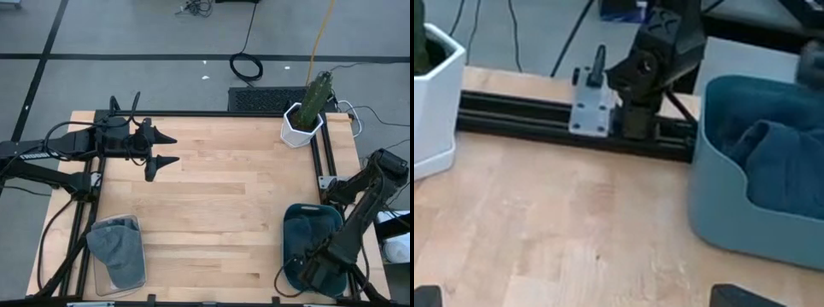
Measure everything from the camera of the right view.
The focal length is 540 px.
Is the hat seen at [799, 168] more in the foreground than the surface at [682, 115]?
Answer: yep
Is the surface at [786, 296] more in the foreground than the surface at [506, 90]?
Answer: yep
Is the bin seen at [815, 236] more in the foreground than the surface at [608, 163]?
Answer: yep
Is the surface at [542, 201] more in the foreground than the surface at [673, 304]?
Answer: nope
Measure the straight-line distance from the surface at [673, 304] to the bin seen at [815, 236]. Report lengths in cm.
Answer: 14.5
